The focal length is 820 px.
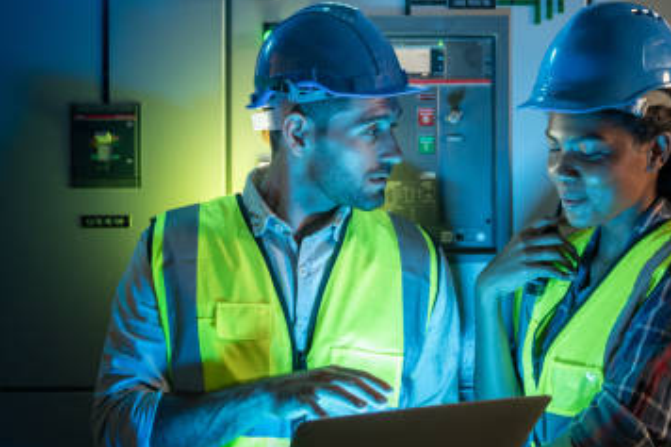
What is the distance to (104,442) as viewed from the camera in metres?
1.61

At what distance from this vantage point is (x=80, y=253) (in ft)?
7.66

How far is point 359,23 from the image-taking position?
1758mm

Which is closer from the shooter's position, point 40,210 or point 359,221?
point 359,221

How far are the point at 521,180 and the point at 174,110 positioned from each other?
0.97 m

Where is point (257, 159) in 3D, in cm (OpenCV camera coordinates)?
(-21, -17, 228)

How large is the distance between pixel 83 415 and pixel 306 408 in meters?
1.03

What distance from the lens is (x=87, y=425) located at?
7.51ft

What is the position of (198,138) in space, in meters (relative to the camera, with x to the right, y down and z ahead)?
(-0.37, -0.23, 2.30)

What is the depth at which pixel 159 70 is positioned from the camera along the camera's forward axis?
2.32 m

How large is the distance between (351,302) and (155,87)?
970 mm

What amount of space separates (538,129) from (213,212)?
97 cm

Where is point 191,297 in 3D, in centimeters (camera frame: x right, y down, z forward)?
(-29, 15, 168)

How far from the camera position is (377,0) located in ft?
7.46

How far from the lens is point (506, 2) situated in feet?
7.40

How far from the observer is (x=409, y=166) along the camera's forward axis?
2245 mm

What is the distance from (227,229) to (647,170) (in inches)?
34.1

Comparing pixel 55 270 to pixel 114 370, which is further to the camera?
pixel 55 270

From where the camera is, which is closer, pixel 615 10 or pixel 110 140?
pixel 615 10

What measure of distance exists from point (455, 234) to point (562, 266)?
0.57 m

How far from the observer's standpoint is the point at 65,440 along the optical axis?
90.2 inches
